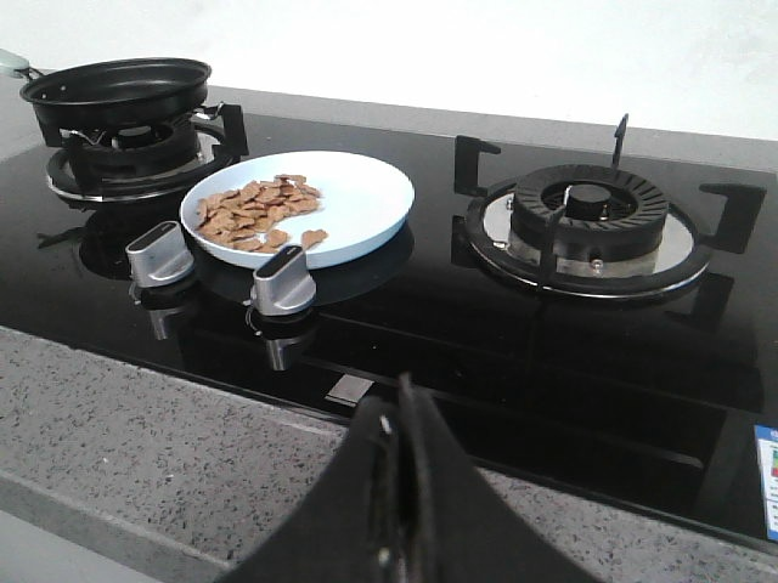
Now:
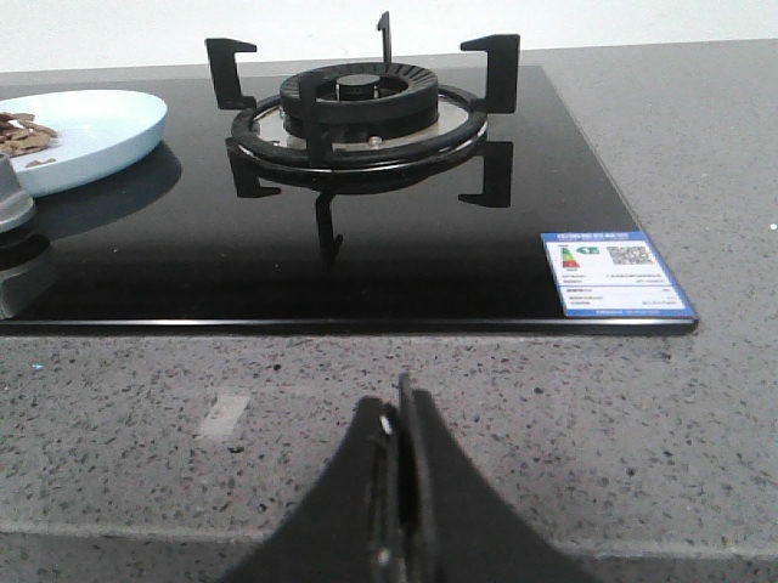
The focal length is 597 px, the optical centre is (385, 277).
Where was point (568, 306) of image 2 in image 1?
[771, 526]
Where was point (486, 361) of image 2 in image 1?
[685, 559]
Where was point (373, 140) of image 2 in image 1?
[596, 263]
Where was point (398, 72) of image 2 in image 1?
[627, 184]
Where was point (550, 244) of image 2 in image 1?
[762, 442]
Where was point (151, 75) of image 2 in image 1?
[387, 121]
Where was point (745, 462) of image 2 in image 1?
out of view
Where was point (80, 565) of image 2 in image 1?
out of view
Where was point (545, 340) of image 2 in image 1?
[742, 551]
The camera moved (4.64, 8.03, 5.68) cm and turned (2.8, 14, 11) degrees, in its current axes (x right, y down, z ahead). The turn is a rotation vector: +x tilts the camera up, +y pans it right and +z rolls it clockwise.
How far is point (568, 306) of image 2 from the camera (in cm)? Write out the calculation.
In image 1: (771, 526)
Lens distortion: small
With the camera's turn undone = (771, 526) rotated by (-2.8, -14, -11) degrees = (631, 470)
Shift in y = 470 - 306 = 164 px
Pixels from centre = 470 - 277 = 193 px
Depth = (focal length × move down - pixels from centre × move ahead) / shift = (597 × 8.03 - 193 × 5.68) / 164 = (4793.91 - 1096.24) / 164 = 3697.67 / 164 = 22.5 cm
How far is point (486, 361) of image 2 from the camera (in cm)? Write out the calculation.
In image 1: (685, 559)
Lens distortion: small
With the camera's turn undone = (685, 559) rotated by (-2.8, -14, -11) degrees = (570, 522)
Shift in y = 522 - 361 = 161 px
Pixels from centre = 522 - 277 = 245 px
Depth = (focal length × move down - pixels from centre × move ahead) / shift = (597 × 8.03 - 245 × 5.68) / 161 = (4793.91 - 1391.6) / 161 = 3402.31 / 161 = 21.1 cm
